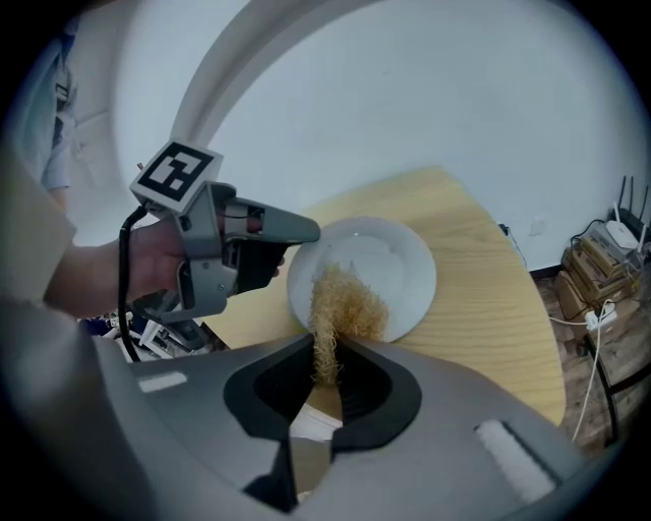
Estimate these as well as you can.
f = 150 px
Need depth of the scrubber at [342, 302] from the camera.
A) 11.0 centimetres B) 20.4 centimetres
A
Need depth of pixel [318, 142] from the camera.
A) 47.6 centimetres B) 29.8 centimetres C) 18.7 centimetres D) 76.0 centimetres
A
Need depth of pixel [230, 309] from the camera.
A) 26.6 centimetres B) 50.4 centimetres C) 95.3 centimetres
A
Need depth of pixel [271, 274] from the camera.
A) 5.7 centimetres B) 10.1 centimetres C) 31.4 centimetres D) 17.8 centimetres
D
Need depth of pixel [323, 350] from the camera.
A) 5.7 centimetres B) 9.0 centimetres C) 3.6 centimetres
B
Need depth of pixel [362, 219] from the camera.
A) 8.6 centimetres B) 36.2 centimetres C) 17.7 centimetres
C
